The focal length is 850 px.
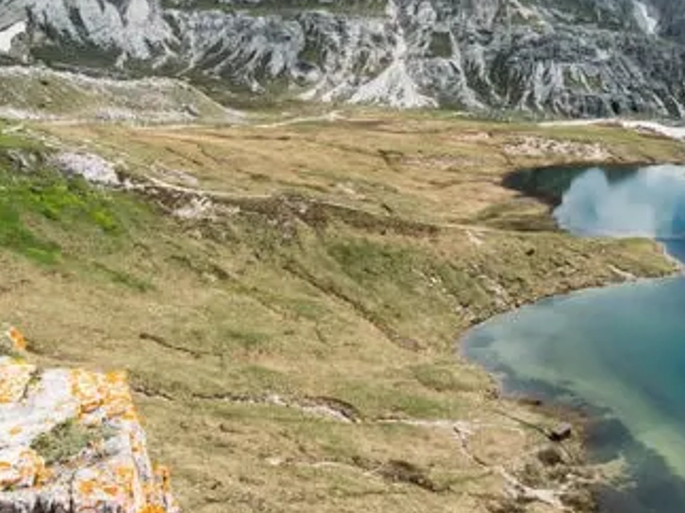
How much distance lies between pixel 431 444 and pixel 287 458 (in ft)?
36.0

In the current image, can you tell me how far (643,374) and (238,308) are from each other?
34717 millimetres

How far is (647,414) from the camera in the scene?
64.6m

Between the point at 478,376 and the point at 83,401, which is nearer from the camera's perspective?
the point at 83,401

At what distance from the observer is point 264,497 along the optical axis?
45.4 m

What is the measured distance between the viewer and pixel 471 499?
50530 millimetres

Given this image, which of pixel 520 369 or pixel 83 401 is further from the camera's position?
pixel 520 369

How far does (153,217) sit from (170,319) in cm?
1593

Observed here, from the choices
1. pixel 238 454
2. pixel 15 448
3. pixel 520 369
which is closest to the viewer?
pixel 15 448

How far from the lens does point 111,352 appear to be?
5878 cm

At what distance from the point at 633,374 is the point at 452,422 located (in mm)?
20511

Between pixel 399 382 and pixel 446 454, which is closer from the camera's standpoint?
pixel 446 454

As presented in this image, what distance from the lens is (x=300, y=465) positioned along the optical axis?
50.2 meters

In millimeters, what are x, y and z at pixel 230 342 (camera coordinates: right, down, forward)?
(-7458, 6171, 66812)

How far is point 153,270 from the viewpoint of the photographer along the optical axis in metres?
75.4

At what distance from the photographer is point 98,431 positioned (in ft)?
64.1

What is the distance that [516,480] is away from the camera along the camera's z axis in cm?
5433

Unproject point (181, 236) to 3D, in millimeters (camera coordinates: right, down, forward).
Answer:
(-13307, -1989, 80564)

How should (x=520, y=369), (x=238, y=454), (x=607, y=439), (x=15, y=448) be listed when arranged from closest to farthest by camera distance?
1. (x=15, y=448)
2. (x=238, y=454)
3. (x=607, y=439)
4. (x=520, y=369)

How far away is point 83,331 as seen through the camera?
6113 centimetres

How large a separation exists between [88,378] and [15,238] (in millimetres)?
54000

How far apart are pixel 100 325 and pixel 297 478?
21.3 meters

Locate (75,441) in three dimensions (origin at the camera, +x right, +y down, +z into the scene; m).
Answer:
(-5.06, 3.65, 19.10)
